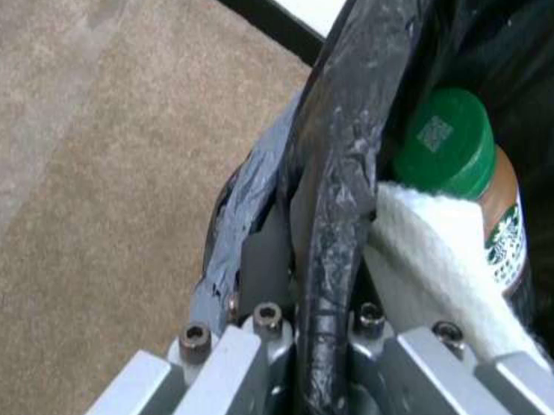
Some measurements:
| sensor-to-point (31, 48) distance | 18.7 inches |
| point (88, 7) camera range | 21.3 inches |
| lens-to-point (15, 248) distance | 14.9 inches |
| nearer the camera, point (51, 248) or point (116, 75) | point (51, 248) |
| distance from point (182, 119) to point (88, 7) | 7.5 inches |
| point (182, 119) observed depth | 21.1 inches |
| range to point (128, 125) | 19.4 inches |
